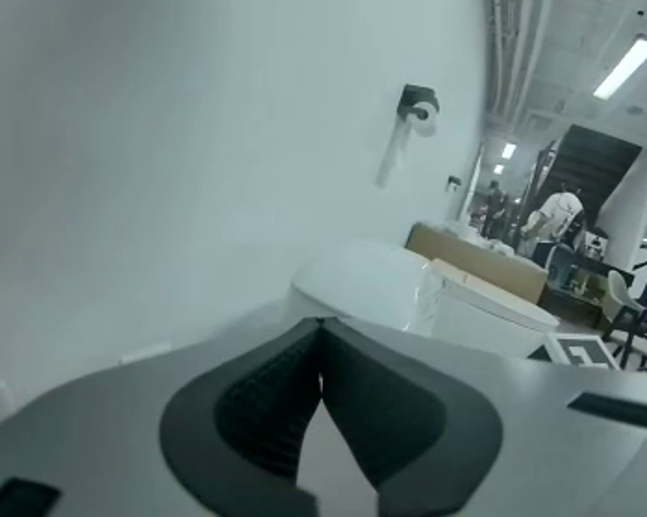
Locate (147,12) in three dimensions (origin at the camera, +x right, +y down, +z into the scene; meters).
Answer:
(-0.183, -0.237, 0.182)

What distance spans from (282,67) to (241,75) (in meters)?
0.083

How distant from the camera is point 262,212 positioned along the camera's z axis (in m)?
0.491

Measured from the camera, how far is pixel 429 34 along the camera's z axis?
762 mm

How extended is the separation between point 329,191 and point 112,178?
0.475 m

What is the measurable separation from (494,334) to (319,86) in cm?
119.3

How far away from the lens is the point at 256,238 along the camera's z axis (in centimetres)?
51.2

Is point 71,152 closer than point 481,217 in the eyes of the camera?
Yes

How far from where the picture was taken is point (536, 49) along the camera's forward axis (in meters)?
1.736

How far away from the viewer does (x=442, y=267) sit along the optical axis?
1356 millimetres

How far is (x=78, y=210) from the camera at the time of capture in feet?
0.788

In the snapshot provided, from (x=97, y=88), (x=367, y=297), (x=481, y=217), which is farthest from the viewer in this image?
(x=481, y=217)

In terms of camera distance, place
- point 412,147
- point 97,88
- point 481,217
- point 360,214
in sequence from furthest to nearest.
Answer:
point 481,217, point 412,147, point 360,214, point 97,88

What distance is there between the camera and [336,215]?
29.34 inches

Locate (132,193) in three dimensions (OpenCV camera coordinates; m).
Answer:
(-0.222, -0.065, 0.283)

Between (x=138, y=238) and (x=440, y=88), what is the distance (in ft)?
4.385

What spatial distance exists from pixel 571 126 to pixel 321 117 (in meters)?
4.723

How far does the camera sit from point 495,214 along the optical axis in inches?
201.98

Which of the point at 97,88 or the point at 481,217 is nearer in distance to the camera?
the point at 97,88

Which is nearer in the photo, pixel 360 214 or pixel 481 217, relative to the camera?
pixel 360 214

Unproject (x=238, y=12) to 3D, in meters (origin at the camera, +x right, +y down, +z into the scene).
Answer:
(-0.110, -0.305, 0.257)

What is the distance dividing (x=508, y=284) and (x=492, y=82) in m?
2.866

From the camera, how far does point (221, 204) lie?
0.405m
